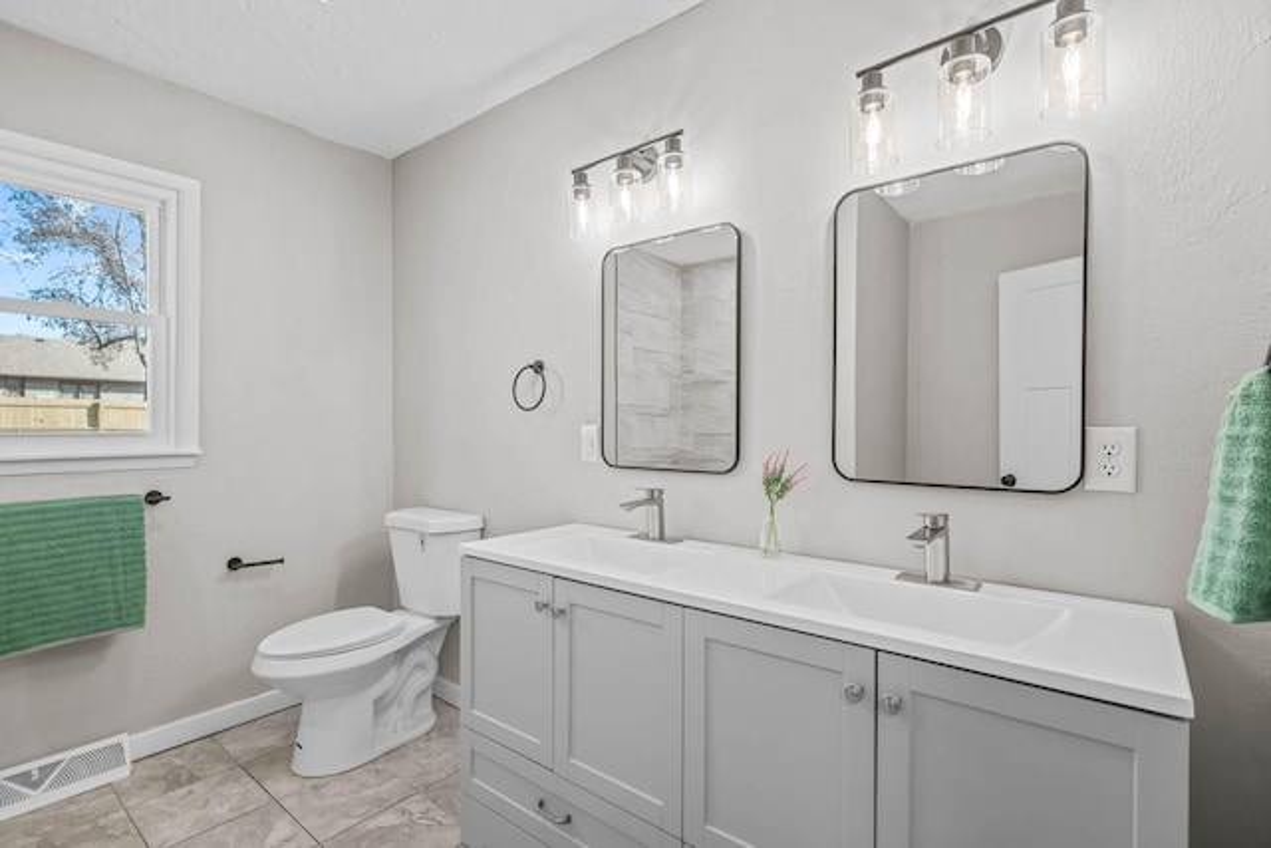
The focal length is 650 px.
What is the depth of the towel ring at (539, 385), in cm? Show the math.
Opposite edges: (530, 361), (529, 413)
Physical size ~ 19.7 cm
Size in pixels = sqrt((530 - 529)**2 + (413 - 361)**2) = 52 px
Distance from the camera = focal length * physical size / size in pixels = 650 * 19.7 / 52 = 246.2 cm
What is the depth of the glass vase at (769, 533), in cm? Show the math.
Opposite edges: (768, 505), (772, 556)
Physical size ~ 13.8 cm
Size in pixels = sqrt((772 - 768)**2 + (556 - 505)**2) = 51 px
Distance from the camera = focal length * physical size / size in pixels = 650 * 13.8 / 51 = 175.9 cm
